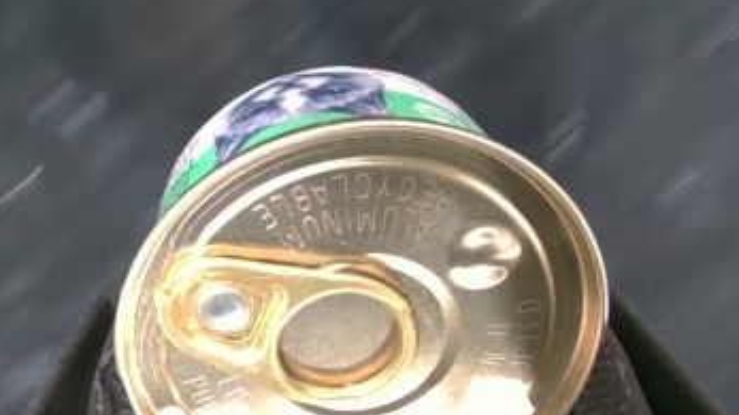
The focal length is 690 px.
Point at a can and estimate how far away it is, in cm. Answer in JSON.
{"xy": [365, 307], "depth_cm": 9.7}
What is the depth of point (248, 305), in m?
0.094
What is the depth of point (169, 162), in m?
0.163
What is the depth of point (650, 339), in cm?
10.1
